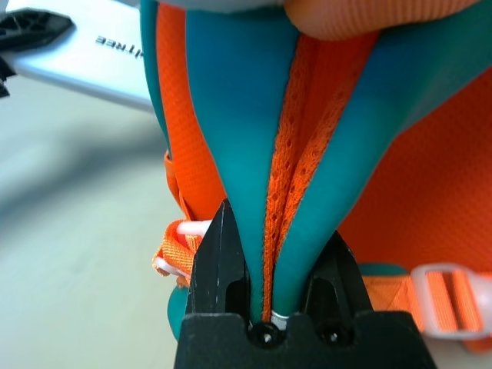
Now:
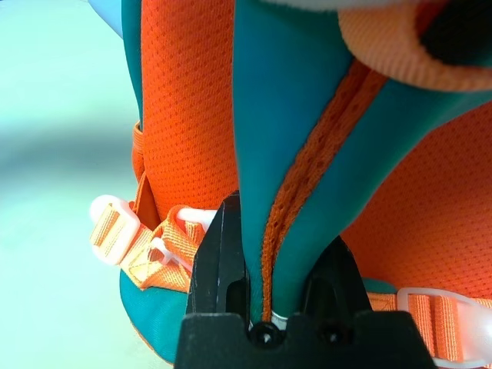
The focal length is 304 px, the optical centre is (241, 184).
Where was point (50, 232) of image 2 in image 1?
[122, 265]
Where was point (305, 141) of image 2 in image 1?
moved
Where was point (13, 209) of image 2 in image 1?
[88, 250]
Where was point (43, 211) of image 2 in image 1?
[112, 248]
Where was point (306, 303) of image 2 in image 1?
on the gripper
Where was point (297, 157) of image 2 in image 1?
moved
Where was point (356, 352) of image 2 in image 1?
on the gripper
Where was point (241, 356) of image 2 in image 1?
on the gripper
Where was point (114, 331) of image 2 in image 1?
hidden
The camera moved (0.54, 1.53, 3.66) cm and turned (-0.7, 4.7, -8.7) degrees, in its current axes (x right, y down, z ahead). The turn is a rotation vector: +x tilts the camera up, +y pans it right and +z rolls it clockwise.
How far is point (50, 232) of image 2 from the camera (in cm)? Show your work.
In image 1: (122, 265)
Lens distortion: small
With the camera's turn undone = (122, 265) rotated by (0.7, -4.7, 8.7) degrees = (82, 243)
Parallax in x = 82 - 50 = 32 px
Pixels from centre = 82 - 241 = -159 px
Depth = (focal length × move right - pixels from centre × move ahead) / parallax = (304 × 0.54 - (-159) × 3.66) / 32 = (164.16 - (-581.94)) / 32 = 746.1 / 32 = 23.3 cm
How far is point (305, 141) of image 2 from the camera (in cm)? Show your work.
In image 1: it moved, so can't triangulate
Depth by eye ≈ 6.3 cm
